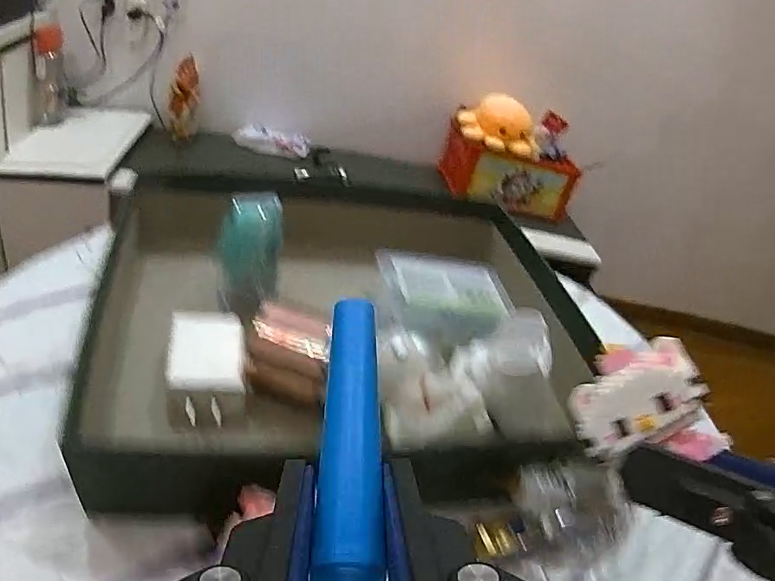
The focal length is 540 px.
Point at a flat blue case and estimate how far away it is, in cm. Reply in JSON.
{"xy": [348, 460], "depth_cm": 11.9}
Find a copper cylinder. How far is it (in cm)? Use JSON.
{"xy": [284, 355], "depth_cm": 25.8}
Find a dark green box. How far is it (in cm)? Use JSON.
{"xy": [120, 453], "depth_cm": 18.2}
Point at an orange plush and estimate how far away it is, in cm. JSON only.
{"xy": [498, 113], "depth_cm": 116.0}
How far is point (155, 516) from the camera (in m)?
0.21
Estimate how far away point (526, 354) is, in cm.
28.2
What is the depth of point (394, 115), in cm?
135.4
